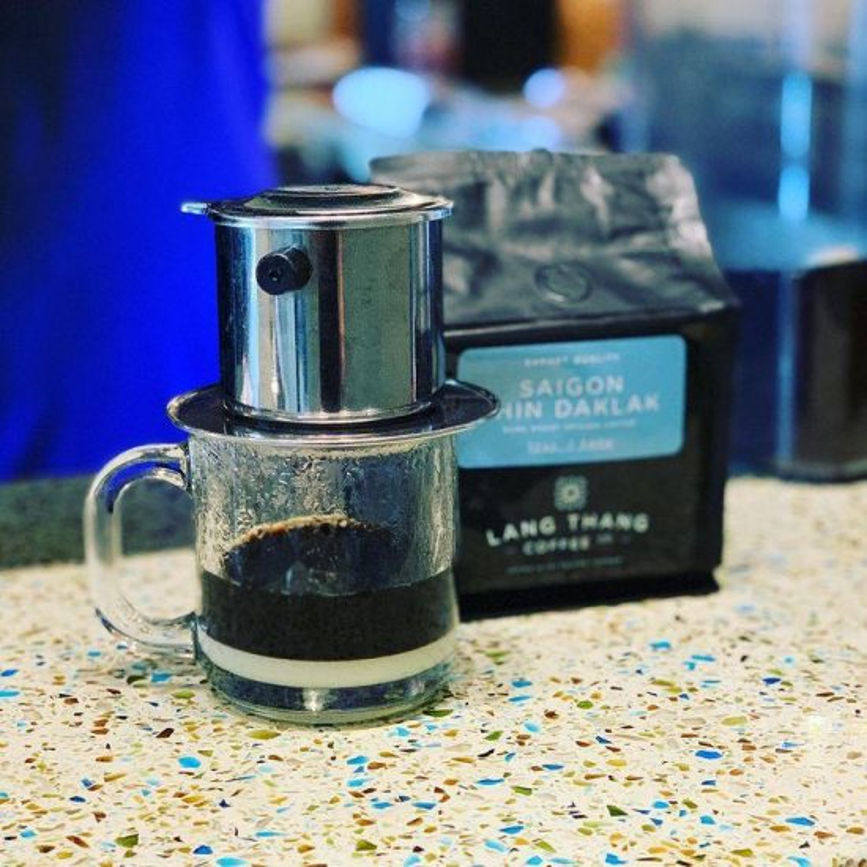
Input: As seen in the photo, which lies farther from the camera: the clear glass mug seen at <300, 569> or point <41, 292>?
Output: point <41, 292>
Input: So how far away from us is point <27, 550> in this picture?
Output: 82 centimeters
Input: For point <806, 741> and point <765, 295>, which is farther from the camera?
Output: point <765, 295>
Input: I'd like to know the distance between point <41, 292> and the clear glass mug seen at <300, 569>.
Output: 27 centimeters
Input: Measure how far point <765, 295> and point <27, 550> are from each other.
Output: 31 centimeters
